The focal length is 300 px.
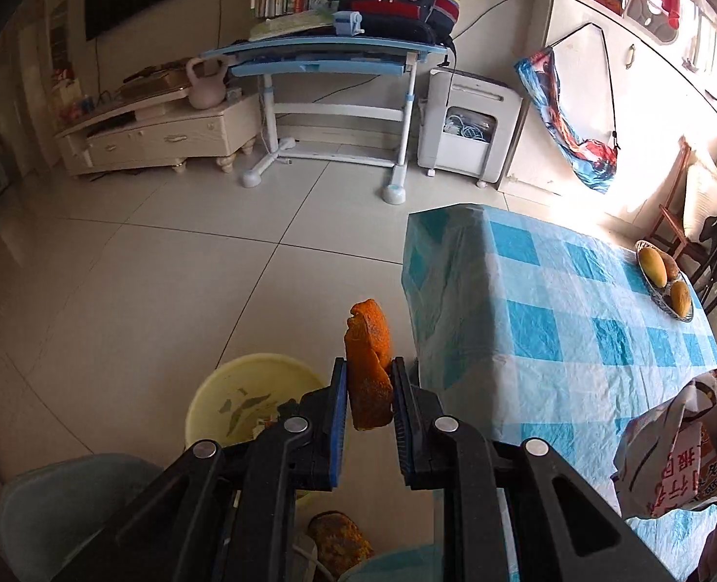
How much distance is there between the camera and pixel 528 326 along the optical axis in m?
0.233

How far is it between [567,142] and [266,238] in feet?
3.810

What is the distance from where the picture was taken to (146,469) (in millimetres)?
368

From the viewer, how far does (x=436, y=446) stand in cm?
7.2

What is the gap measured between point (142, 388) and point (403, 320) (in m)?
0.695

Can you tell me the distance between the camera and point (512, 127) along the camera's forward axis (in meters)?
0.929

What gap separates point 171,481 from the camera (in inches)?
2.04

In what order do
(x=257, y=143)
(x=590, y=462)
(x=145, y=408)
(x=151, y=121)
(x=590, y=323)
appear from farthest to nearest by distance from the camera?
1. (x=257, y=143)
2. (x=151, y=121)
3. (x=145, y=408)
4. (x=590, y=323)
5. (x=590, y=462)

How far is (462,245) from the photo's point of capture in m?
0.332

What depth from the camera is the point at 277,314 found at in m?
0.746

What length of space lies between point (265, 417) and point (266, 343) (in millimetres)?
223

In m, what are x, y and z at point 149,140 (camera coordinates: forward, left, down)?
(1.057, 1.018, -0.726)

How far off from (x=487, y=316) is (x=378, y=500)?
457mm

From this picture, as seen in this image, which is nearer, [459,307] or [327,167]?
[459,307]

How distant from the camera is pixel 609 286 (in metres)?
0.272

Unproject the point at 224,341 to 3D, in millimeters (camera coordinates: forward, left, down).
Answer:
(687, 331, 124)

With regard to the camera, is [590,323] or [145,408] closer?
[590,323]

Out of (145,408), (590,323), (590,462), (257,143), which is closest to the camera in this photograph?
(590,462)

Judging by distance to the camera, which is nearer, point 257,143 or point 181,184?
point 181,184

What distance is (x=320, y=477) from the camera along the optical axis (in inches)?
2.56

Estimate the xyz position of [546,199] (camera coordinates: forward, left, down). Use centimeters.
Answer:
(113.1, -85.6, -42.1)

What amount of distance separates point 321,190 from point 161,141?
0.846 m

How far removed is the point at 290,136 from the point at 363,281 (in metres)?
1.023
